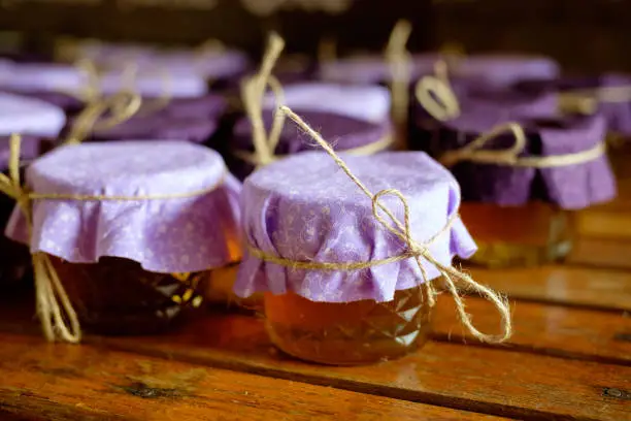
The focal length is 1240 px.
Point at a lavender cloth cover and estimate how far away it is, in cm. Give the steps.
Pixel: (344, 225)
Edges: (245, 237), (456, 211)
Apparent span = sqrt((456 - 245)^2 + (237 - 211)^2) = 213 px
True span: about 7.7 cm
Distance = focal length * true span / apparent span = 1240 * 7.7 / 213 = 44.8 cm
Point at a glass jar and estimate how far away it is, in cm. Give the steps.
Pixel: (347, 326)
Edges: (267, 328), (428, 326)
Apparent span = sqrt((428 - 267)^2 + (328 - 326)^2) = 161 px
True span: about 6.0 cm
Distance = focal length * true span / apparent span = 1240 * 6.0 / 161 = 46.2 cm
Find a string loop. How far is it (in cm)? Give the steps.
Pixel: (410, 245)
Edges: (276, 117), (511, 331)
Apparent span = sqrt((511 - 276)^2 + (331 - 117)^2) = 318 px
True span: about 11.3 cm
Distance = focal length * true span / apparent span = 1240 * 11.3 / 318 = 44.1 cm
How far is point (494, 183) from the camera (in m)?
0.54
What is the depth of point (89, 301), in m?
0.49
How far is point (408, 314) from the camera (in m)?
0.47
